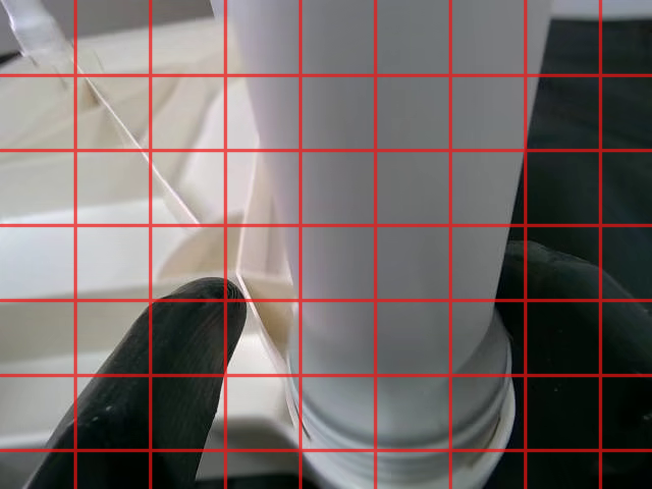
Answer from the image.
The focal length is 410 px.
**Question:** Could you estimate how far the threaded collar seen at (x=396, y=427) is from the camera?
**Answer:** Approximately 7.4 centimeters.

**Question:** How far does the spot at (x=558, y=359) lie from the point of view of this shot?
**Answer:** Approximately 6.9 centimeters.

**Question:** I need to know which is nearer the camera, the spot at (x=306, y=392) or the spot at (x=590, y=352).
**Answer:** The spot at (x=590, y=352).

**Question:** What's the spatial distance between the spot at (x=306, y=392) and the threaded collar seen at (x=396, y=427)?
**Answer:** Approximately 2.0 centimeters.

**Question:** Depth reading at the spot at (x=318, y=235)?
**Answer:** Approximately 6.1 centimeters.

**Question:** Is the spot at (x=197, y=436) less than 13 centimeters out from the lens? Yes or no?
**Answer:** Yes.

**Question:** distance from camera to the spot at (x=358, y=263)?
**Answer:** Approximately 6.0 centimeters.

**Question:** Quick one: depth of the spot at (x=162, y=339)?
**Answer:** Approximately 6.6 centimeters.

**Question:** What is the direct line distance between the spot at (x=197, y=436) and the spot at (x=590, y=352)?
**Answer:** Approximately 6.5 centimeters.

